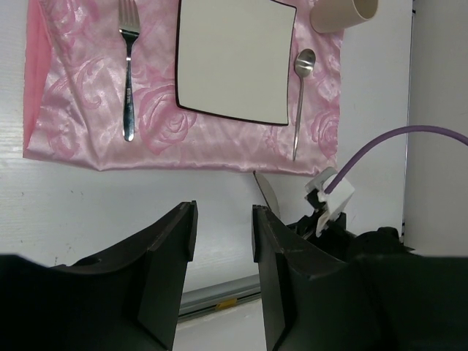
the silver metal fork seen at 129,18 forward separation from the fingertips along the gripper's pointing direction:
32.4 cm
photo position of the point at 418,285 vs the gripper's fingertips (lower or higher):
Lower
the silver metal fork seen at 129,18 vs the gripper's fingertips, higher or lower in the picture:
Higher
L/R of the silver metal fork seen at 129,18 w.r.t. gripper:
Left
